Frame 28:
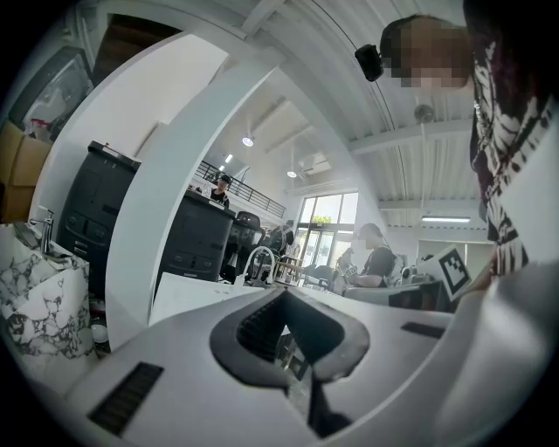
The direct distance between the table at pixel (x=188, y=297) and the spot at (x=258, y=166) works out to 6.5 metres.
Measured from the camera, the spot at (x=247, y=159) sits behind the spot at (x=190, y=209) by 4.9 metres.
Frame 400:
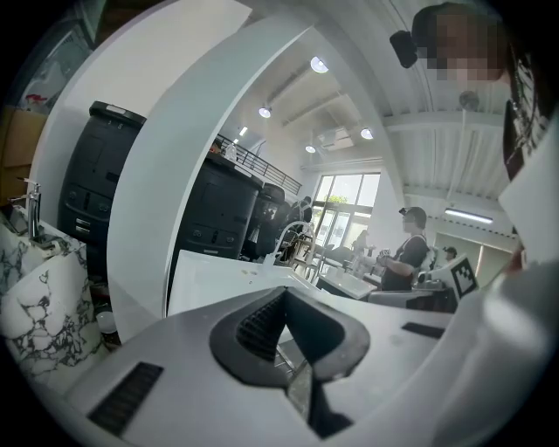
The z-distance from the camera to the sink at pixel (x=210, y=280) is 0.5 metres.
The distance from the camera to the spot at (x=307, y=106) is 3.9 metres.
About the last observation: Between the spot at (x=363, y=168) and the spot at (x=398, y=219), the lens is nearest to the spot at (x=398, y=219).
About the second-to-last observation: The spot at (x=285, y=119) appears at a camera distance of 3.8 metres.
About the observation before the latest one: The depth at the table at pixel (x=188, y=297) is 0.5 metres.
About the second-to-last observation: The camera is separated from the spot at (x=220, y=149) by 5.2 metres.
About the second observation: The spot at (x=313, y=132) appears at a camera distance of 5.2 metres.
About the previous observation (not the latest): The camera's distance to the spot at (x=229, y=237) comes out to 1.5 metres.
